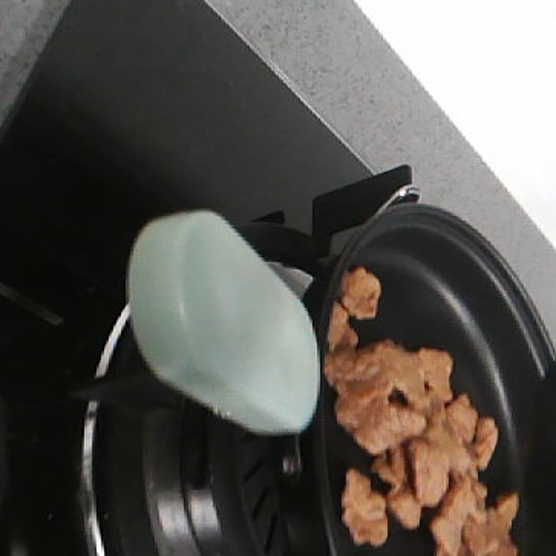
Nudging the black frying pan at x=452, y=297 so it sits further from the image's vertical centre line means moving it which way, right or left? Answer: right
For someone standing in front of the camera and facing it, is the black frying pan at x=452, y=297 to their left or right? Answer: left
